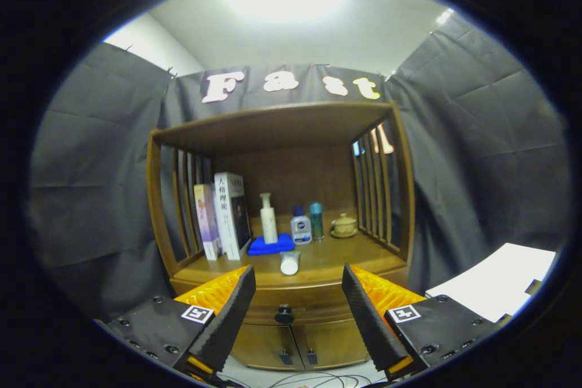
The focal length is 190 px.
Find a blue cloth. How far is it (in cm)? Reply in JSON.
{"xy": [261, 248], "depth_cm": 50.4}
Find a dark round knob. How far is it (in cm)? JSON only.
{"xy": [283, 316], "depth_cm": 28.0}
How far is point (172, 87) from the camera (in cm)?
88.5
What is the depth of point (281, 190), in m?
0.68
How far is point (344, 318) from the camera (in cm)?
29.5
